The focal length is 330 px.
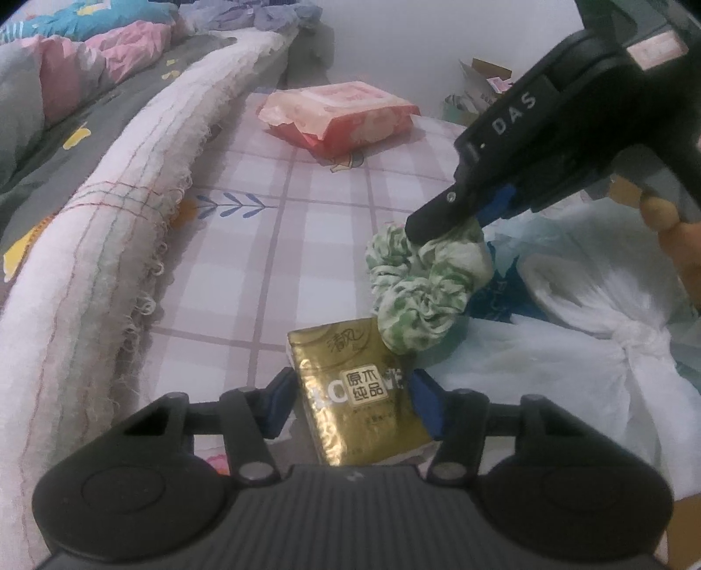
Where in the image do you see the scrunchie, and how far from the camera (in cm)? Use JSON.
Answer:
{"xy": [420, 289], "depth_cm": 14.0}

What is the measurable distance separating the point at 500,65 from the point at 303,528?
7.123 feet

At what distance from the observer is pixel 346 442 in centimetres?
13.5

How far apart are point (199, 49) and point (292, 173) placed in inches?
26.81

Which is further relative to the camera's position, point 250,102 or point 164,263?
point 250,102

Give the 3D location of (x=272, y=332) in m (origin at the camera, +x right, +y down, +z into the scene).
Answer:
(-0.050, 0.019, 0.193)

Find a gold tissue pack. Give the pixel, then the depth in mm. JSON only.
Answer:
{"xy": [356, 395], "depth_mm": 148}

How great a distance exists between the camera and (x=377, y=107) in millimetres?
336

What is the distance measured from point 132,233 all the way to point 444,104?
1.781 m

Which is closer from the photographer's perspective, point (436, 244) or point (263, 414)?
point (263, 414)

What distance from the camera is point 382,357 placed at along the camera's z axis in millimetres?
163

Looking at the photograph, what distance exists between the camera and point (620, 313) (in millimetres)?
127

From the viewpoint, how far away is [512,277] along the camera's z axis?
17.6cm

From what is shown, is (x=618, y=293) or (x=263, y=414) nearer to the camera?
(x=263, y=414)

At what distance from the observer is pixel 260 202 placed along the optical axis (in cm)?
26.6

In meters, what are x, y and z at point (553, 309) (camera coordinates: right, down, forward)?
(0.104, 0.005, 0.151)

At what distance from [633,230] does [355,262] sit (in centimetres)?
20.0

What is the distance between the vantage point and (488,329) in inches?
6.49

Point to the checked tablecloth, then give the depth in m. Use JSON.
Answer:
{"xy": [271, 245], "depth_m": 0.237}

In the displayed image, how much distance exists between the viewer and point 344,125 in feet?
1.022
